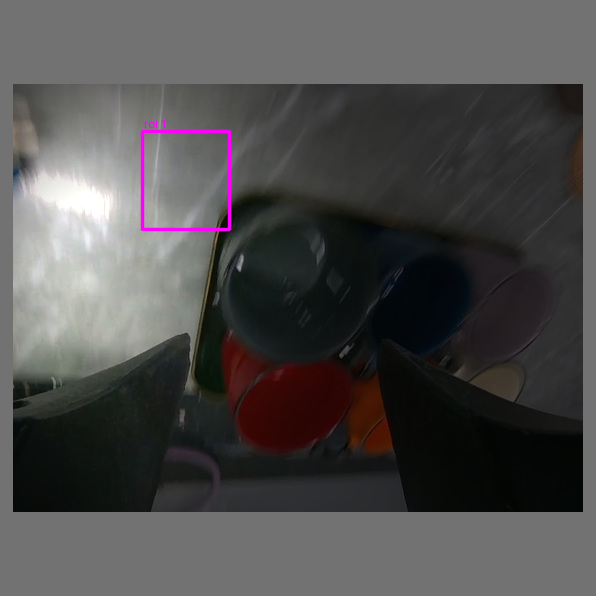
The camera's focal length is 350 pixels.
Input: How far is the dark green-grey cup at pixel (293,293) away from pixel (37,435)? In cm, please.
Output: roughly 21.3 centimeters
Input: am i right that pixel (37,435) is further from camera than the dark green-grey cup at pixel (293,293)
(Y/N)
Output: N
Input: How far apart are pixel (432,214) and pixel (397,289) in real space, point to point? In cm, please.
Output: roughly 8.0 centimeters
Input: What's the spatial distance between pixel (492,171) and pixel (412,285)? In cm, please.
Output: roughly 13.5 centimeters
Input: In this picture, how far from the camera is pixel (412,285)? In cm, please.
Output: roughly 29.0 centimeters
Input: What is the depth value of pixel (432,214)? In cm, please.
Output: roughly 31.4 centimeters
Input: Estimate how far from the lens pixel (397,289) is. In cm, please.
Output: roughly 29.5 centimeters
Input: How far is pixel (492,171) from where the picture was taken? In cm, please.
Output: roughly 31.4 centimeters
